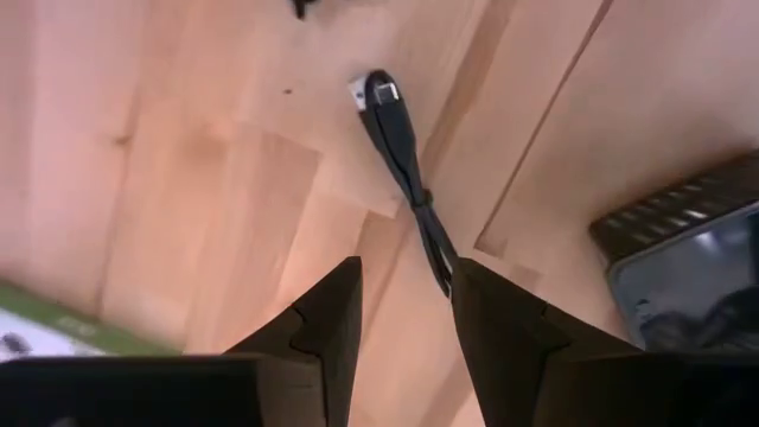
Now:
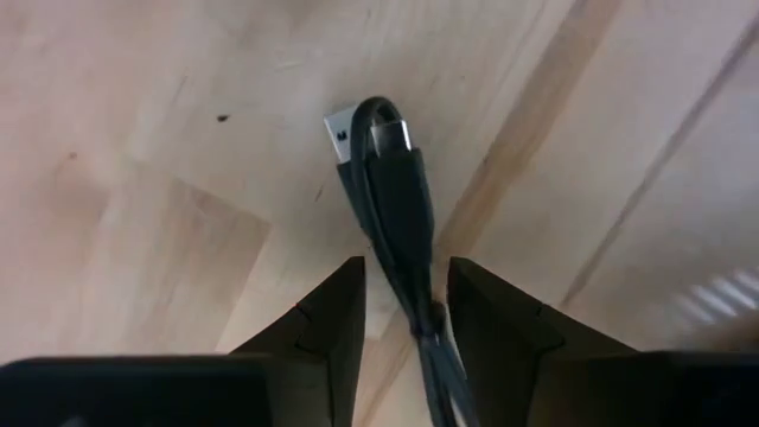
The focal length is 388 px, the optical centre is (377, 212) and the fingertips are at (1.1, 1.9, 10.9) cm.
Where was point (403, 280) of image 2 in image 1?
[403, 176]
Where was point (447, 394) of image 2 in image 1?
[436, 246]
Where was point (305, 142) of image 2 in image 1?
[338, 99]
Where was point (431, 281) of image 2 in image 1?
[422, 177]
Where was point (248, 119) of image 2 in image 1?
[303, 90]
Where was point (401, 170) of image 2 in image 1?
[394, 111]
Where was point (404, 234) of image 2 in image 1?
[401, 147]
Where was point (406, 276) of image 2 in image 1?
[404, 174]
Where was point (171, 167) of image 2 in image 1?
[261, 124]
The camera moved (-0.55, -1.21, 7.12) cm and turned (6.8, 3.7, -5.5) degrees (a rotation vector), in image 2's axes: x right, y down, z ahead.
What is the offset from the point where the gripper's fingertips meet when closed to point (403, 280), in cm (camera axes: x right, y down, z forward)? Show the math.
Same point in image 1: (403, 176)
Lens distortion: small
Corrected for the turn = (403, 176) rotated by (-6.8, -3.7, 5.5) degrees = (379, 224)
Parallax in y = 224 - 280 = -56 px
Pixels from centre = 224 - 212 = 12 px
Depth = (focal length × move down - pixels from centre × move ahead) / parallax = (388 × (-1.21) - 12 × 7.12) / (-56) = (-469.48 - 85.44) / (-56) = -554.92 / (-56) = 9.9 cm
Right of the camera = (x - centre x) × depth / focal length = (403 - 377) × 9.9 / 388 = 0.7 cm
Down from the camera = (y - centre y) × depth / focal length = (280 - 212) × 9.9 / 388 = 1.7 cm
Offset = (right, down, depth) - fingertips = (0.7, 1.7, 9.9) - (1.1, 1.9, 10.9) = (-0.4, -0.2, -1.0) cm
Between the fingers? yes
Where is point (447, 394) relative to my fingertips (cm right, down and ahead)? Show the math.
Same point in image 1: (436, 246)
Lens distortion: small
Corrected for the turn = (436, 246) rotated by (-6.8, -3.7, 5.5) degrees = (406, 297)
Parallax in y = 297 - 394 = -97 px
Pixels from centre = 297 - 212 = 85 px
Depth = (focal length × move down - pixels from centre × move ahead) / parallax = (388 × (-1.21) - 85 × 7.12) / (-97) = (-469.48 - 605.2) / (-97) = -1074.68 / (-97) = 11.1 cm
Right of the camera = (x - centre x) × depth / focal length = (447 - 377) × 11.1 / 388 = 2.0 cm
Down from the camera = (y - centre y) × depth / focal length = (394 - 212) × 11.1 / 388 = 5.2 cm
Offset = (right, down, depth) - fingertips = (2.0, 5.2, 11.1) - (1.1, 1.9, 10.9) = (0.9, 3.3, 0.2) cm
Between the fingers? no
